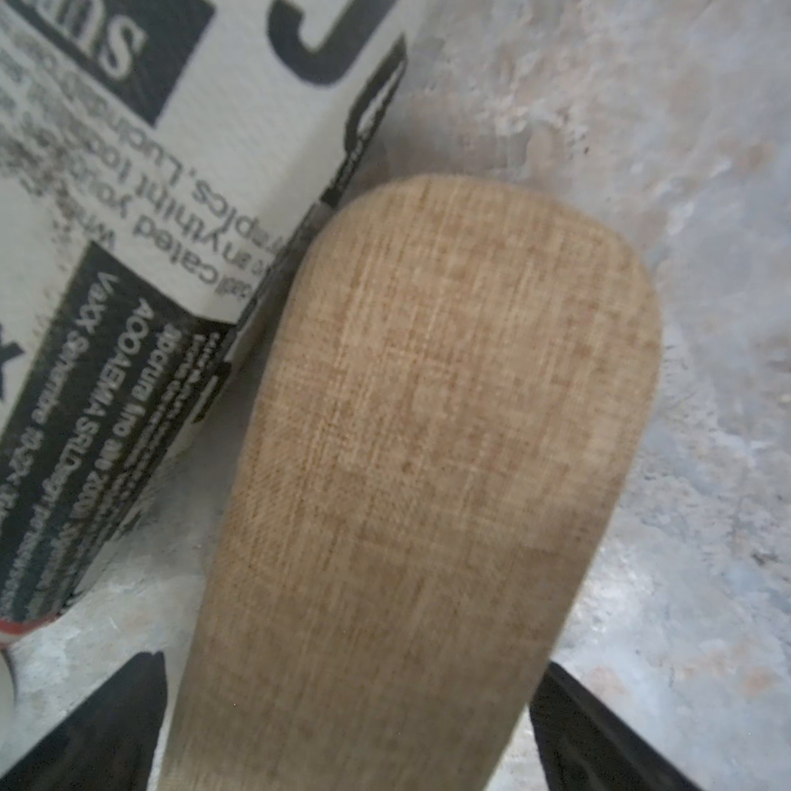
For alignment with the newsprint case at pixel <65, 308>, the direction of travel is left.
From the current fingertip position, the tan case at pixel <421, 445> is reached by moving 0.010 m to the right, 0.055 m up and 0.007 m back.
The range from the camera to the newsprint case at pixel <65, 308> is 0.064 m.
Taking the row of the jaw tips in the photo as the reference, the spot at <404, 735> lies below it.
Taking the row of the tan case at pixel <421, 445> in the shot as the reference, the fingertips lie below it.
